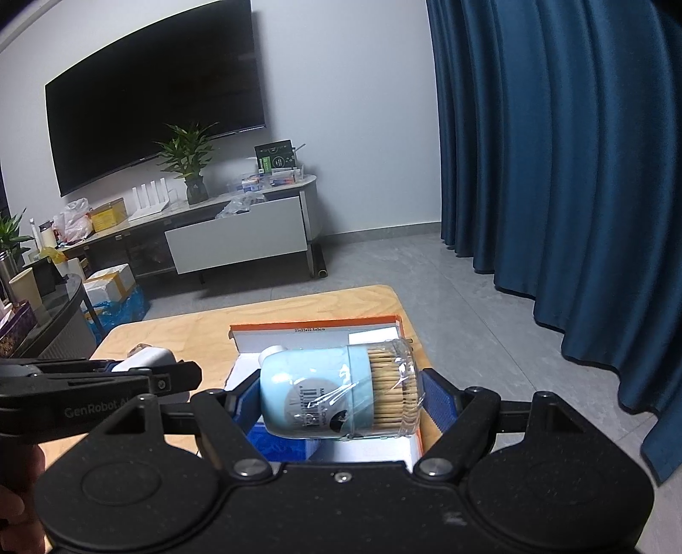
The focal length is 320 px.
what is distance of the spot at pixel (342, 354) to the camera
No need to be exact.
129 millimetres.

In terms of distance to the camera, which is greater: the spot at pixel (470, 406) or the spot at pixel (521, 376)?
The spot at pixel (521, 376).

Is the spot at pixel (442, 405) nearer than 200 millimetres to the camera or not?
Yes.

